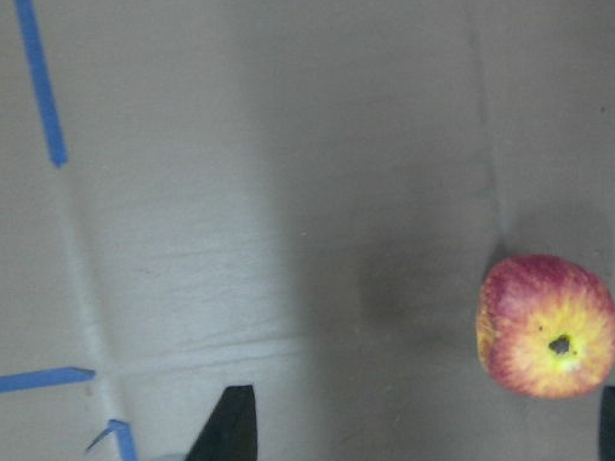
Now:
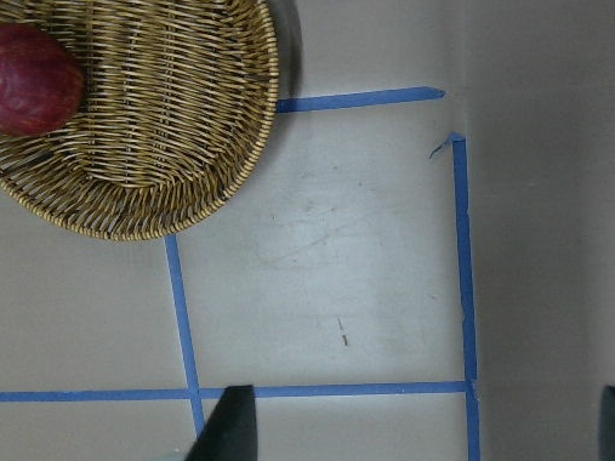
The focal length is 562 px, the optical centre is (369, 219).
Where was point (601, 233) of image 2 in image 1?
out of view
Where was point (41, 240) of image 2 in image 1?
out of view
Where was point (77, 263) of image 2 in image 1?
out of view
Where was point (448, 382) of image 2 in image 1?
out of view
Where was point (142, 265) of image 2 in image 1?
out of view
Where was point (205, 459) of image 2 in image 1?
on the gripper
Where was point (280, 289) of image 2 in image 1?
out of view
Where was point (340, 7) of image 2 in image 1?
out of view
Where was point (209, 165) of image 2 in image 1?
out of view
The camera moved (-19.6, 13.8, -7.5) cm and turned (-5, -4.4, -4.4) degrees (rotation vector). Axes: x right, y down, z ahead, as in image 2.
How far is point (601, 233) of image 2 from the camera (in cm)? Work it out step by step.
In image 1: out of view, so can't triangulate
Depth ≈ 42.1 cm
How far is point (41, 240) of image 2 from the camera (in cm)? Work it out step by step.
In image 1: out of view, so can't triangulate
Depth ≈ 46.8 cm
